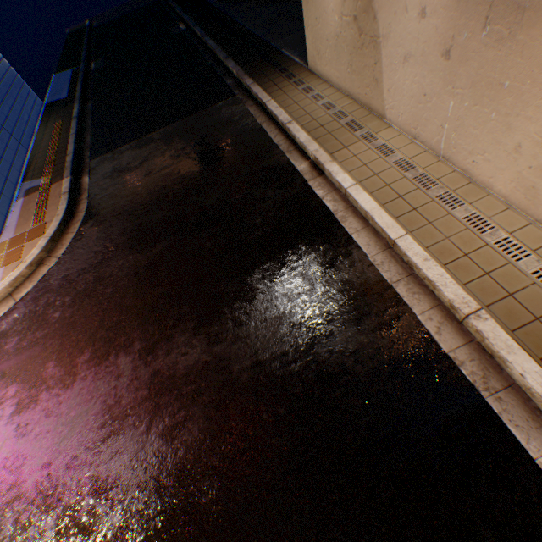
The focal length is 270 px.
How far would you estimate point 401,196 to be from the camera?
445 cm

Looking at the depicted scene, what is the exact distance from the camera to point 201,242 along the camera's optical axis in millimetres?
5250

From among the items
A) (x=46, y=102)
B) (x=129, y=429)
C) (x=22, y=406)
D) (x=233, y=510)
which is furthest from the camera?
(x=46, y=102)

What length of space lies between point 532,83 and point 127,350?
6.35 m

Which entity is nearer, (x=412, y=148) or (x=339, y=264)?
(x=339, y=264)

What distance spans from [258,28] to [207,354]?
12587 millimetres

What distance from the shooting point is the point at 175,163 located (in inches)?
277

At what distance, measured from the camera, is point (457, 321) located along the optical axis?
3.41m

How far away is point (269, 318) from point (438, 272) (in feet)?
7.87

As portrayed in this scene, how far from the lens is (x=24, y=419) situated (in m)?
4.08

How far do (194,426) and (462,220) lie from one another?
15.4 feet

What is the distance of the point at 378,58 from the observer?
5039 mm

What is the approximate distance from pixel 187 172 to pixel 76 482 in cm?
607

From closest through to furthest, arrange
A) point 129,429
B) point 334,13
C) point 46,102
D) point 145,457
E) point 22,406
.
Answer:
point 145,457
point 129,429
point 22,406
point 334,13
point 46,102

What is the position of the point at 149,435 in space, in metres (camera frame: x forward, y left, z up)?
(3.55, 1.59, -2.16)

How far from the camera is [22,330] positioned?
5.08 metres

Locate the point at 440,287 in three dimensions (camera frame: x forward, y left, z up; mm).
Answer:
(3504, -2195, -214)

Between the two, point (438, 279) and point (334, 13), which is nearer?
point (438, 279)

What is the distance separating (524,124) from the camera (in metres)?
3.29

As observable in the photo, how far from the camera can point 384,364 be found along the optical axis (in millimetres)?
3363

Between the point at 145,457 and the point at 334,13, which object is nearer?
the point at 145,457

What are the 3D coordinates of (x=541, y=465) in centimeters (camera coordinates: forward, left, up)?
(258, -257, -185)

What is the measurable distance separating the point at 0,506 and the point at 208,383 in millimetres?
3037
